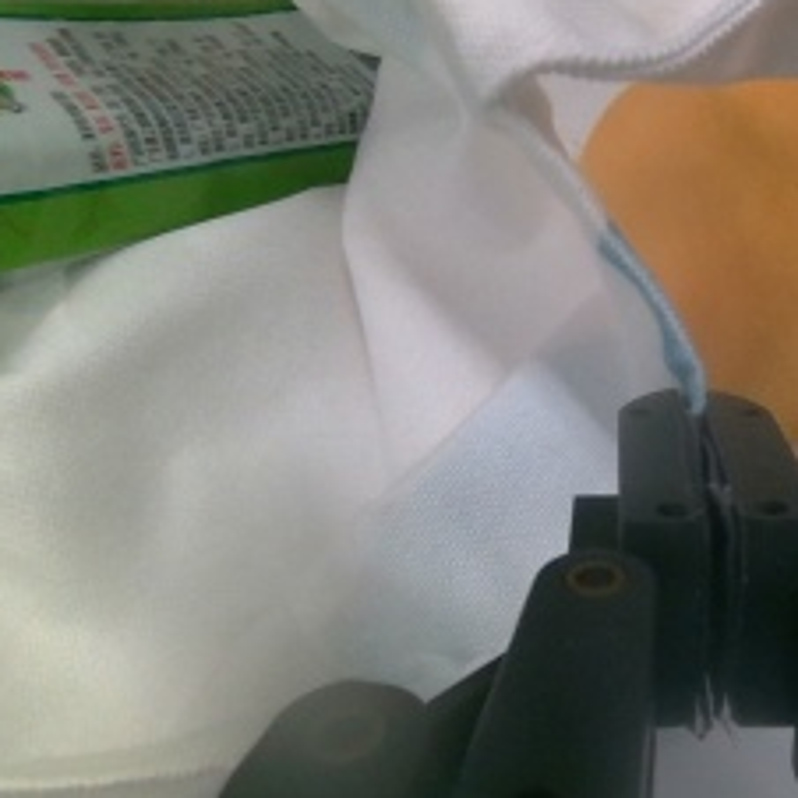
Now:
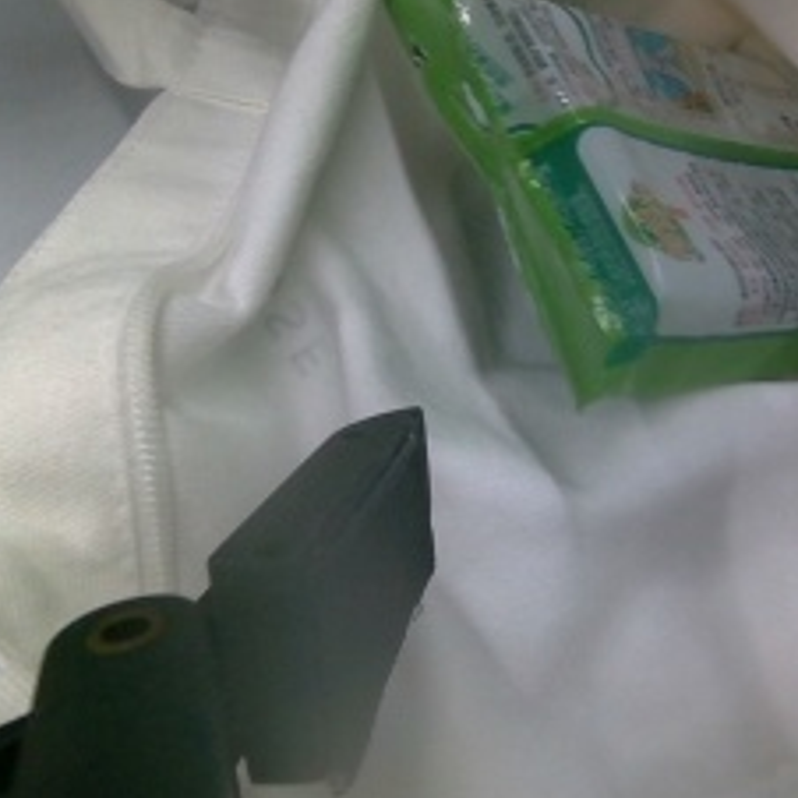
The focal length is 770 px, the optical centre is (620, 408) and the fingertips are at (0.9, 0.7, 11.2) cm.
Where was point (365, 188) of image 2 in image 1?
out of view
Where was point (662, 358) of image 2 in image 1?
[0, 218]
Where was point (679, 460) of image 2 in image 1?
[104, 326]
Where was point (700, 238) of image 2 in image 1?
[34, 93]
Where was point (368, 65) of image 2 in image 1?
out of view
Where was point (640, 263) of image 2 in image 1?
out of view
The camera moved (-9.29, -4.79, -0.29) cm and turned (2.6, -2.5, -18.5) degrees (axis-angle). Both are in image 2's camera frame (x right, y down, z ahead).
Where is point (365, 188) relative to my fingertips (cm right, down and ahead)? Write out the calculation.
Match in image 1: out of view, so can't triangulate
Depth by eye ≈ 16.3 cm
Right of the camera = (x − centre x) × depth ÷ focal length = (365 − 620) × 16.3 ÷ 770 = -5.4 cm
Down from the camera = (y − centre y) × depth ÷ focal length = (188 − 408) × 16.3 ÷ 770 = -4.7 cm
Offset = (right, down, depth) − fingertips = (-5.4, -4.7, 16.3) − (0.9, 0.7, 11.2) = (-6.3, -5.4, 5.1) cm
Between the fingers? no
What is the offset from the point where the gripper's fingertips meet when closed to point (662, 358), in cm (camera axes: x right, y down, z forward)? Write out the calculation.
Match in image 1: (0, 218)
Lens distortion: small
Without the rotation = (0, 218) rotated by (-2.6, 2.5, 18.5) degrees = (143, 87)
Shift in x = 143 − 662 = -519 px
Pixels from centre = 143 − 620 = -477 px
Depth = (focal length × move right − pixels from centre × move ahead) ÷ shift = (770 × (-9.29) − (-477) × (-0.29)) ÷ (-519) = (-7153.3 − 138.33) ÷ (-519) = -7291.63 ÷ (-519) = 14.0 cm
Right of the camera = (x − centre x) × depth ÷ focal length = (662 − 620) × 14.0 ÷ 770 = 0.8 cm
Down from the camera = (y − centre y) × depth ÷ focal length = (358 − 408) × 14.0 ÷ 770 = -0.9 cm
Offset = (right, down, depth) − fingertips = (0.8, -0.9, 14.0) − (0.9, 0.7, 11.2) = (-0.1, -1.6, 2.8) cm
Between the fingers? no
